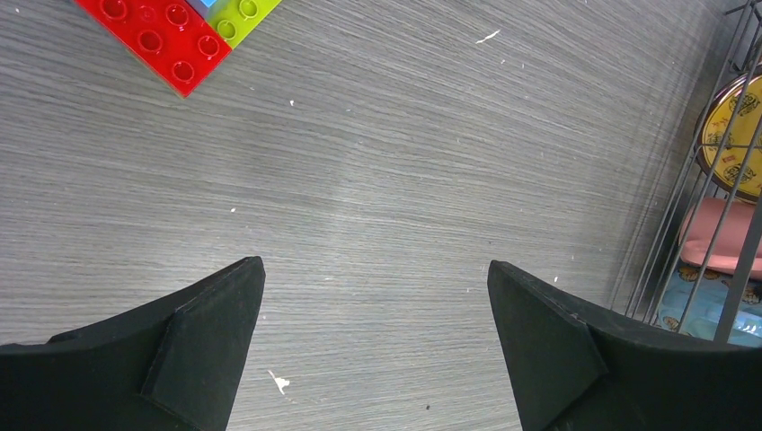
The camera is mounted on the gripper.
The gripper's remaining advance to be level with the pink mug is 5.1 inches.
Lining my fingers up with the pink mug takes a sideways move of 13.6 inches to the right.
